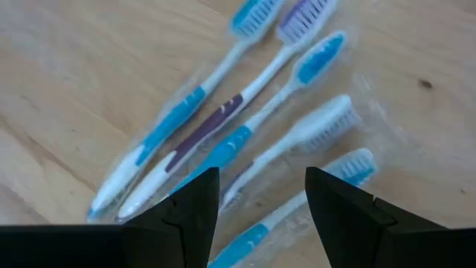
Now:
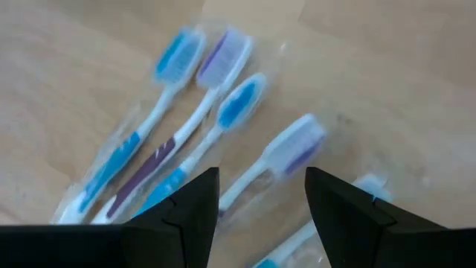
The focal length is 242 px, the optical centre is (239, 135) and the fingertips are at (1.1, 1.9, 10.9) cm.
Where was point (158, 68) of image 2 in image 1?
[235, 19]
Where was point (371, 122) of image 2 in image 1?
[457, 88]
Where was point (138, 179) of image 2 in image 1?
[200, 135]
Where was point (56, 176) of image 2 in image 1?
[111, 131]
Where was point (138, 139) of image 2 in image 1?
[203, 94]
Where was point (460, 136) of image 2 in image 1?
out of view
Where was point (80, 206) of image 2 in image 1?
[137, 160]
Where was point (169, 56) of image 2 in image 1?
[250, 7]
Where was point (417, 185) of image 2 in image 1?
out of view
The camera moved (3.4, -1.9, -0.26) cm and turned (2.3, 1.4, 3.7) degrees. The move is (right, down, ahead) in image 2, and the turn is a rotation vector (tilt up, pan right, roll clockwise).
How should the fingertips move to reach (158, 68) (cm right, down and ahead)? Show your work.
Match in image 1: (235, 19)
Lens distortion: small
Corrected for the turn = (235, 19) rotated by (-2.3, -1.4, -3.7) degrees = (222, 31)
Shift in x = 222 - 158 = 64 px
Pixels from centre = 222 - 239 = -17 px
Depth = (focal length * move right - pixels from centre * move ahead) / shift = (242 * 3.4 - (-17) * (-0.26)) / 64 = (822.8 - 4.42) / 64 = 818.38 / 64 = 12.8 cm
Right of the camera = (x - centre x) * depth / focal length = (158 - 239) * 12.8 / 242 = -4.3 cm
Down from the camera = (y - centre y) * depth / focal length = (68 - 135) * 12.8 / 242 = -3.5 cm
From the fingertips = (right, down, depth) - fingertips = (-4.3, -3.5, 12.8) - (1.1, 1.9, 10.9) = (-5.4, -5.4, 1.9) cm
Between the fingers? no
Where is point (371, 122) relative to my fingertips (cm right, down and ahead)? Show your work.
Match in image 1: (457, 88)
Lens distortion: small
Corrected for the turn = (457, 88) rotated by (-2.3, -1.4, -3.7) degrees = (442, 86)
Shift in x = 442 - 371 = 71 px
Pixels from centre = 442 - 239 = 203 px
Depth = (focal length * move right - pixels from centre * move ahead) / shift = (242 * 3.4 - 203 * (-0.26)) / 71 = (822.8 - (-52.78)) / 71 = 875.58 / 71 = 12.3 cm
Right of the camera = (x - centre x) * depth / focal length = (371 - 239) * 12.3 / 242 = 6.7 cm
Down from the camera = (y - centre y) * depth / focal length = (122 - 135) * 12.3 / 242 = -0.7 cm
From the fingertips = (right, down, depth) - fingertips = (6.7, -0.7, 12.3) - (1.1, 1.9, 10.9) = (5.6, -2.6, 1.4) cm
Between the fingers? no
